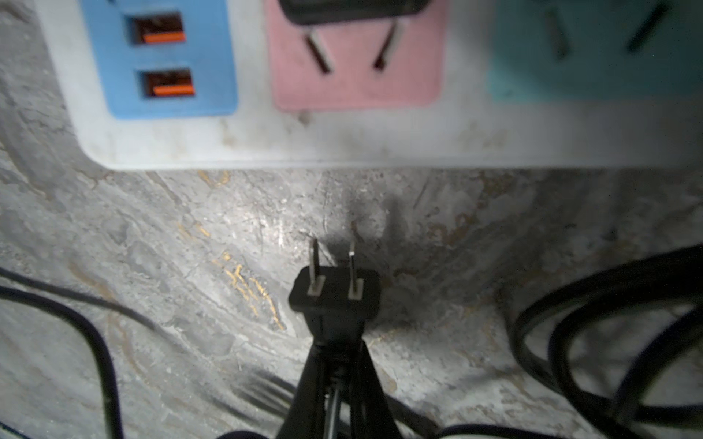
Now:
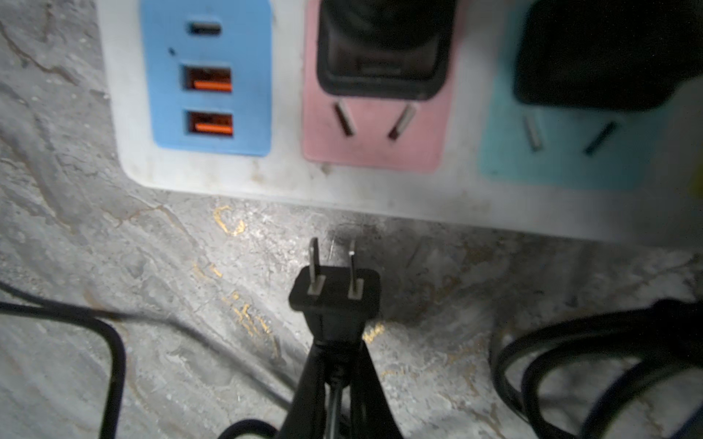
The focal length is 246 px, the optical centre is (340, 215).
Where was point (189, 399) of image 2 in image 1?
[190, 371]
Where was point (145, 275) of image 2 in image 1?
[129, 241]
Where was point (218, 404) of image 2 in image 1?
[219, 375]
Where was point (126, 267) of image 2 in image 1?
[109, 234]
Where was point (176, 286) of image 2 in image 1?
[163, 250]
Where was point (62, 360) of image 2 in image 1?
[58, 339]
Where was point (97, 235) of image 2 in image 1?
[74, 199]
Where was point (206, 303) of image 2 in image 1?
[196, 266]
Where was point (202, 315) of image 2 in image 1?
[193, 280]
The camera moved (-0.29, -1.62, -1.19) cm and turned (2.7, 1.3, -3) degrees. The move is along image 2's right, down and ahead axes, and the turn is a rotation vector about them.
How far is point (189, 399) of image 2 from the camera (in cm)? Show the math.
Same point in image 1: (190, 371)
Lens distortion: small, but non-square pixels can throw off triangulation
Estimated depth ≈ 13.4 cm
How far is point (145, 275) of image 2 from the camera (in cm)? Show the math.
Same point in image 1: (129, 241)
Lens distortion: small
With the camera's turn undone = (129, 241) rotated by (-2.7, -1.3, 3) degrees = (117, 242)
Shift in y = 242 − 275 = -33 px
Pixels from centre = 242 − 215 = 27 px
Depth = (focal length × move down − pixels from centre × move ahead) / shift = (246 × (-1.62) − 27 × (-1.19)) / (-33) = (-398.52 − (-32.13)) / (-33) = -366.39 / (-33) = 11.1 cm
